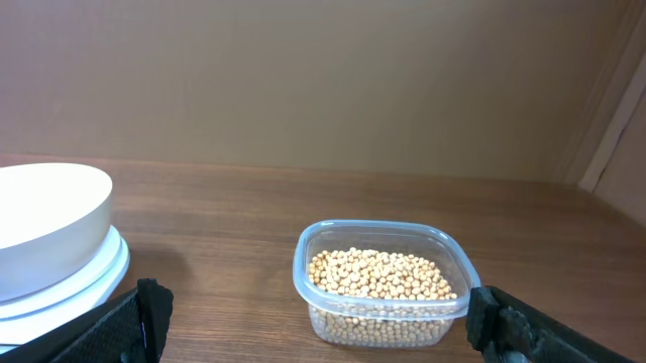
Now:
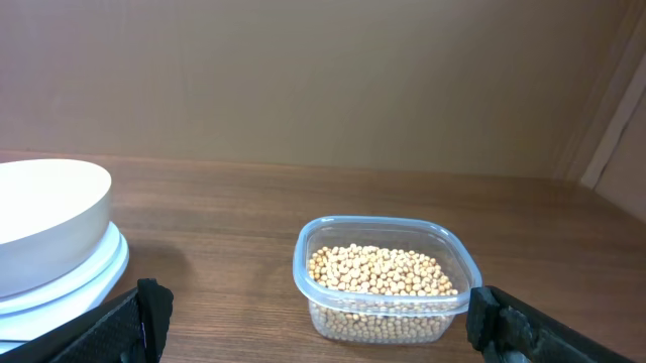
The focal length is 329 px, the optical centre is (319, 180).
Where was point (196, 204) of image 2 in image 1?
[196, 207]
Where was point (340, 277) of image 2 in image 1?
[340, 281]
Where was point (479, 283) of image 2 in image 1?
[479, 286]
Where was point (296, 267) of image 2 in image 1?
[296, 271]
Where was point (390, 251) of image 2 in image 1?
[389, 255]
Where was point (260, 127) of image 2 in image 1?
[261, 131]
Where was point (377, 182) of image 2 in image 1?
[376, 185]
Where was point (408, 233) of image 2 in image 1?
[407, 237]
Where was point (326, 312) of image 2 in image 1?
[326, 316]
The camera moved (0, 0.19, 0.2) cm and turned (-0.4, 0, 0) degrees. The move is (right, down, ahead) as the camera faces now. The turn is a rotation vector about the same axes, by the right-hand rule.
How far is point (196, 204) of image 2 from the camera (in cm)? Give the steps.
Match in image 1: (196, 207)
Lens distortion: small
Without the rotation = (196, 207) rotated by (0.4, 0, 0) degrees = (196, 205)
Shift in y = 205 - 204 = 1 px, too small to triangulate
Depth by eye ≈ 48.7 cm
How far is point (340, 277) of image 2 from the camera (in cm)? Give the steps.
Match in image 1: (340, 281)
Lens distortion: small
Without the rotation = (340, 281) rotated by (0.4, 0, 0) degrees = (340, 278)
Shift in y = 278 - 277 = 1 px, too small to triangulate
Depth by eye ≈ 30.7 cm
